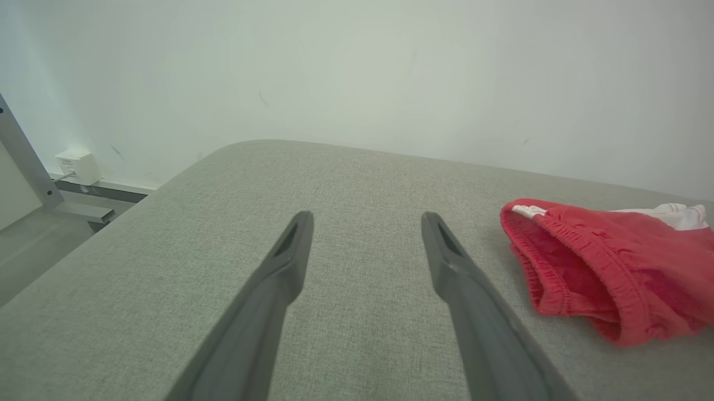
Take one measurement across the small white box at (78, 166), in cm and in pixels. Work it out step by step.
Actual size ≈ 11.5 cm
Opposite edges: (71, 148), (86, 184)
Size in pixels = √((86 − 71)² + (184 − 148)²) = 39 px
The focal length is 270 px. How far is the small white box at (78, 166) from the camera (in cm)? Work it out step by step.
Distance = focal length × actual size ÷ size in pixels = 270 × 11.5 ÷ 39 = 79.6 cm
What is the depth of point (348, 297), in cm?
20.7
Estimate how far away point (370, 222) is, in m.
0.27
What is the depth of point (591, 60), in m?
0.48
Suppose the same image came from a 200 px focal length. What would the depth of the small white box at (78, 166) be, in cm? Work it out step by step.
Distance = focal length × actual size ÷ size in pixels = 200 × 11.5 ÷ 39 = 59.0 cm
